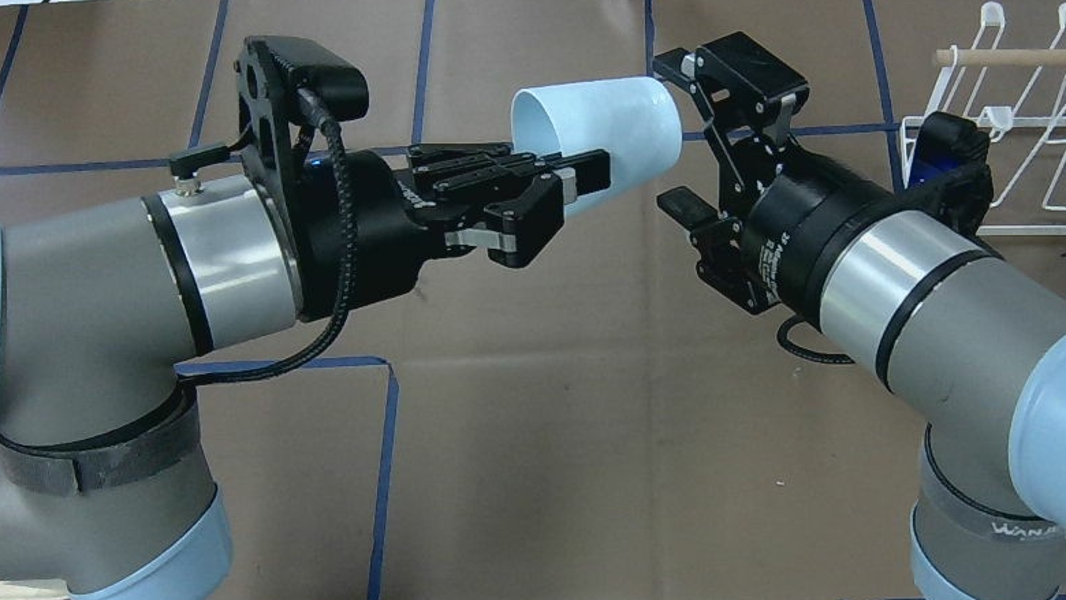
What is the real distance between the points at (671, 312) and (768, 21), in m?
0.371
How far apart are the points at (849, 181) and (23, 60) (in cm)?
104.5
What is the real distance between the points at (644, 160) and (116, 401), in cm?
30.6
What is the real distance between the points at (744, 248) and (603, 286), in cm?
44.0
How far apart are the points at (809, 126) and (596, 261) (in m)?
0.264
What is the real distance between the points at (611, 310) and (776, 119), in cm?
44.8
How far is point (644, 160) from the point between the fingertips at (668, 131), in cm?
2.6
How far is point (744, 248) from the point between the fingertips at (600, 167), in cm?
11.0
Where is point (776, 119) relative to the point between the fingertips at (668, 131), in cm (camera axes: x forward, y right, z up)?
-9.8, 5.0, -1.8
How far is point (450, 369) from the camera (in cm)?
88.9
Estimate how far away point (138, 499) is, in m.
0.428
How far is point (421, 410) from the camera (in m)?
0.873
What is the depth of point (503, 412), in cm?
86.7
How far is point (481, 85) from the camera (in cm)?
102.9
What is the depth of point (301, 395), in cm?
88.5
